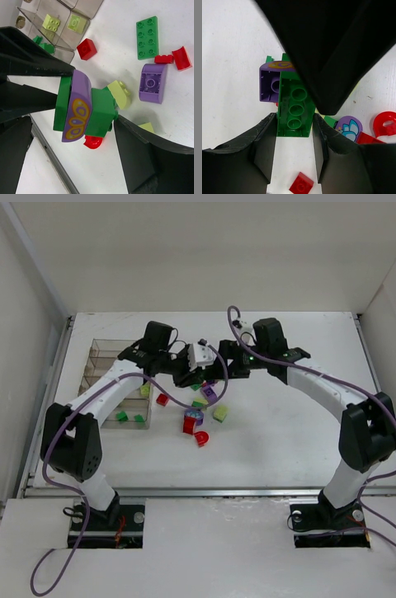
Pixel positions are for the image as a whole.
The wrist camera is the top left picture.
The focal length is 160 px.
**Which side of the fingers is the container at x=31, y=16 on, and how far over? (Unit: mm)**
Left: 120 millimeters.

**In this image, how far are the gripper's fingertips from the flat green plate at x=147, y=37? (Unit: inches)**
Roughly 7.7 inches.

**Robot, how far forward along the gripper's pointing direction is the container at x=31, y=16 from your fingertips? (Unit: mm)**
Roughly 362 millimeters.

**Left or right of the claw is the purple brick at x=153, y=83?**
Right.

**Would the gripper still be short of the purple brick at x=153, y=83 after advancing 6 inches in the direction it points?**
No.

